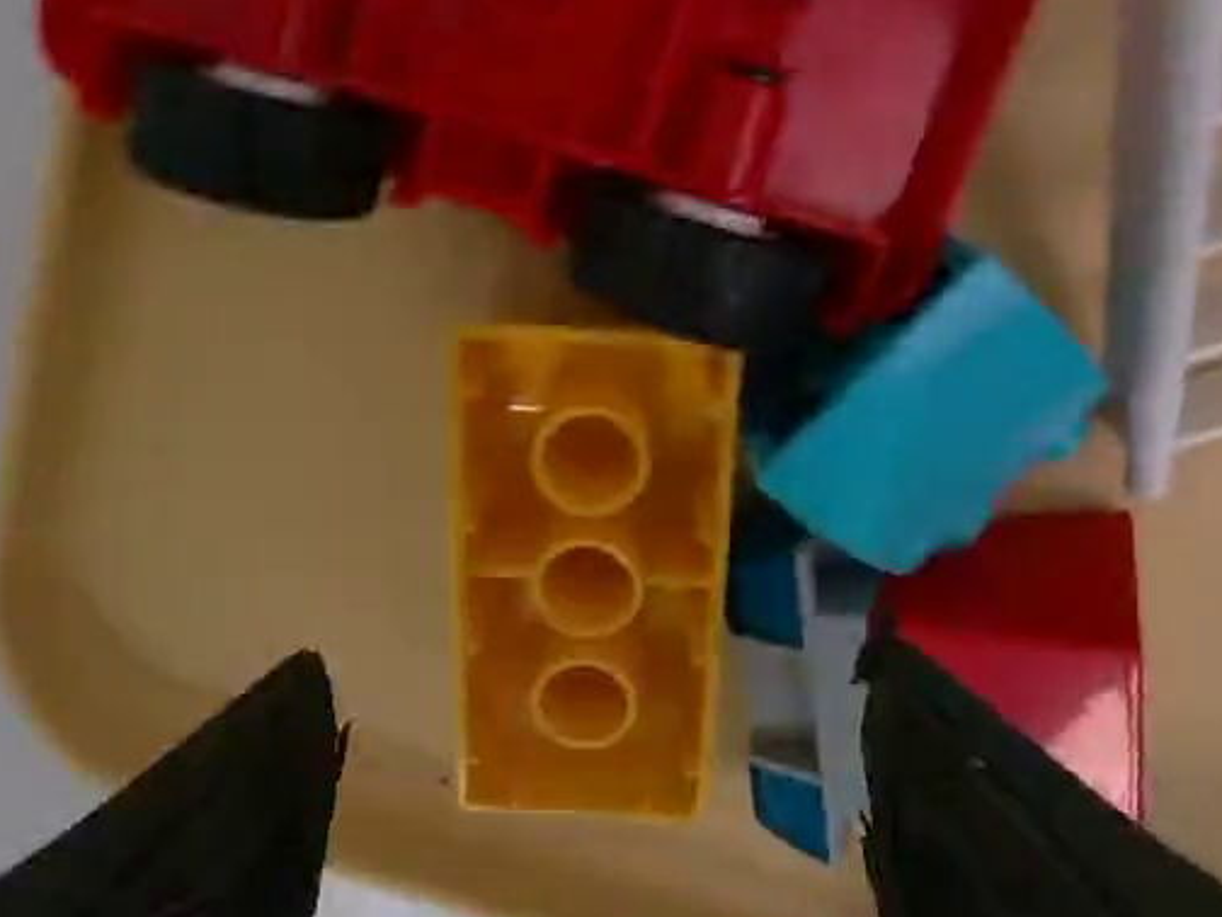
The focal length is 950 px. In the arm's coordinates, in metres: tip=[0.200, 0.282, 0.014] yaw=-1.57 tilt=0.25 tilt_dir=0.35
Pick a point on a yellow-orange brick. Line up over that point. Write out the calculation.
Yellow-orange brick: pixel (587, 571)
Going straight down, the gripper lands at: (613, 604)
Gap right in the image ≈ -0.004 m
Gap up in the image ≈ 0.003 m
Image right, in the arm's axes = (cos(yaw), sin(yaw)) = (cos(-1.57), sin(-1.57)) = (0.001, -1.000)
Image up, in the arm's axes = (-sin(yaw), cos(yaw)) = (1.000, 0.001)
Move = gap right · image right + gap up · image up = -0.004 · (0.001, -1.000) + 0.003 · (1.000, 0.001) = (0.003, 0.004) m
Goal = tip + move = (0.200, 0.282) + (0.003, 0.004) = (0.203, 0.286) m
Distance to move = √(0.003² + 0.004²) = 0.005 m
Already lined up (within 0.02 m)? 0.005 < 0.02, so yes
